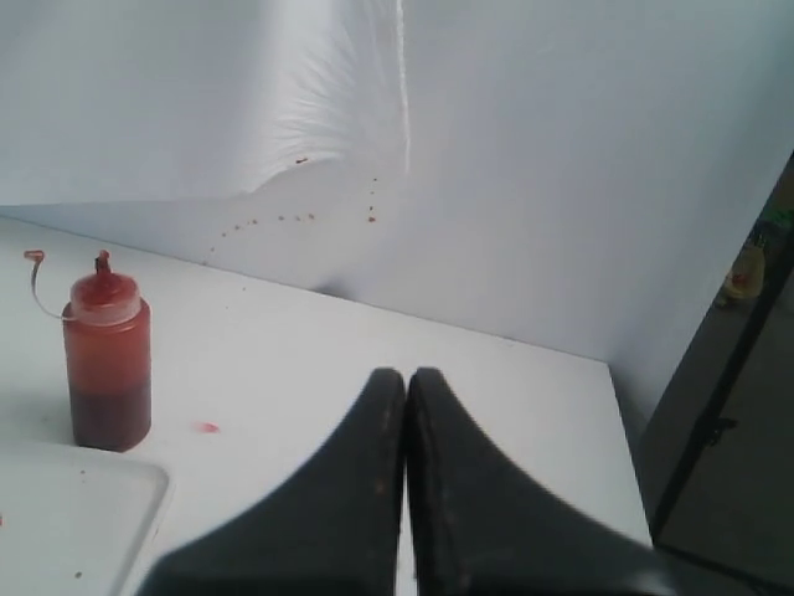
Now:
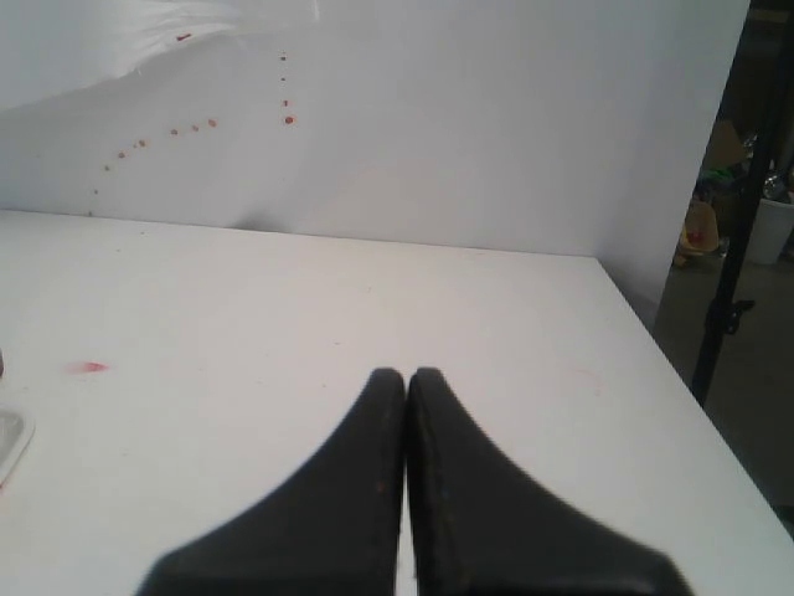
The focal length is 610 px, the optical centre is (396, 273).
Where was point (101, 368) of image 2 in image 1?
[215, 429]
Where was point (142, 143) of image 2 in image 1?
[254, 221]
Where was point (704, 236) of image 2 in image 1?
[750, 277]
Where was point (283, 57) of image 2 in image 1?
[375, 179]
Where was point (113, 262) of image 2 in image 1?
[223, 320]
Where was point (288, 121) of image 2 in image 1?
[370, 220]
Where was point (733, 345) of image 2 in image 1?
[752, 398]
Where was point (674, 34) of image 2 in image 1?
[698, 211]
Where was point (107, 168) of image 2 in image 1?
[224, 234]
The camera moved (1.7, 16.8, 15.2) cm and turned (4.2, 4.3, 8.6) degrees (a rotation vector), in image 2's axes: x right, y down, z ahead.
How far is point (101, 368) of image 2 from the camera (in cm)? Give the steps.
In image 1: (215, 429)
Lens distortion: small
Without the rotation = (215, 429) rotated by (-4.2, -4.3, -8.6) degrees = (189, 512)
Disparity in y = 512 - 368 = 144 px
Pixels from centre = 512 - 273 = 239 px
Depth = (focal length × move down - pixels from centre × move ahead) / disparity = (610 × 16.8 - 239 × 15.2) / 144 = (10248 - 3632.8) / 144 = 6615.2 / 144 = 45.9 cm
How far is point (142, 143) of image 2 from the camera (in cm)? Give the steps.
In image 1: (254, 221)
Lens distortion: small
Without the rotation = (254, 221) rotated by (-4.2, -4.3, -8.6) degrees = (202, 291)
Disparity in y = 291 - 143 = 148 px
Pixels from centre = 291 - 273 = 18 px
Depth = (focal length × move down - pixels from centre × move ahead) / disparity = (610 × 16.8 - 18 × 15.2) / 148 = (10248 - 273.6) / 148 = 9974.4 / 148 = 67.4 cm
